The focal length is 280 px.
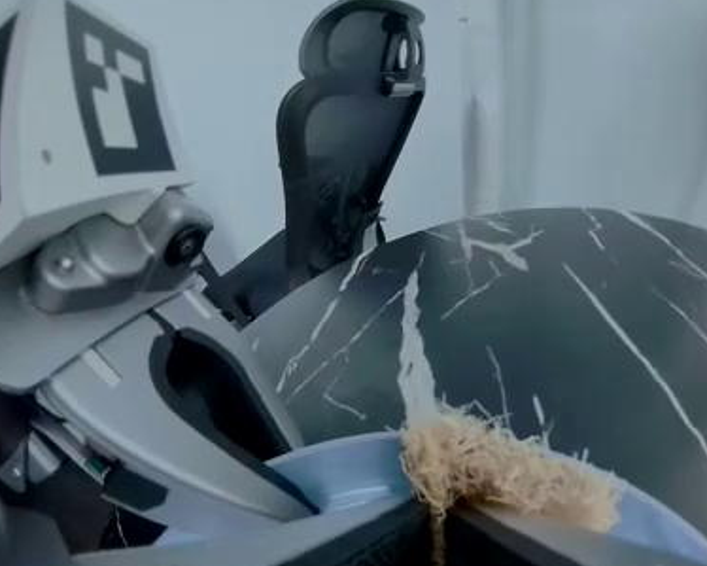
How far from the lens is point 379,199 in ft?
2.907

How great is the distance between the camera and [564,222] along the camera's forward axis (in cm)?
28.0

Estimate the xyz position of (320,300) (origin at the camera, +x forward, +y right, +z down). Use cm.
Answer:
(26.7, -3.0, 1.5)

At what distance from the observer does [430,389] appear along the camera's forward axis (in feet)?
0.487

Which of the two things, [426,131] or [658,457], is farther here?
[426,131]

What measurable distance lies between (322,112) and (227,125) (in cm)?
85.7

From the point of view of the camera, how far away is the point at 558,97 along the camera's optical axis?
613 millimetres

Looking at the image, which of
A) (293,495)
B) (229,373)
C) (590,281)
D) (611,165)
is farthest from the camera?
(611,165)

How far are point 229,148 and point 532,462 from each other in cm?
136.9

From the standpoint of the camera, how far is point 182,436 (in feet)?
0.253

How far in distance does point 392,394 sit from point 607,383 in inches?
4.99

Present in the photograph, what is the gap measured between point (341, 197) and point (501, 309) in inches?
25.76

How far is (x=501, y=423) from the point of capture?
0.115m

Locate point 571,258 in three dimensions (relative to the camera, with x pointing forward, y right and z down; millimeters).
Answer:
(216, 196, -33)

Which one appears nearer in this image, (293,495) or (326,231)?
(293,495)

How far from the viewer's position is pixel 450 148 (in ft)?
2.919

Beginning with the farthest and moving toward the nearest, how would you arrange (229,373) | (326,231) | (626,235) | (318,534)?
1. (326,231)
2. (626,235)
3. (229,373)
4. (318,534)

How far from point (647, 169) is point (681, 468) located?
2.052 feet

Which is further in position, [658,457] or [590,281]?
[590,281]

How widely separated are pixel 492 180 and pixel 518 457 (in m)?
0.880

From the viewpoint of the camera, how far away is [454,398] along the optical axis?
0.137 metres

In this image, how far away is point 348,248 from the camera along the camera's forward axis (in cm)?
78.8

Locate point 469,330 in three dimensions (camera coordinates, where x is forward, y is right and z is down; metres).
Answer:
(0.178, 0.077, 0.030)
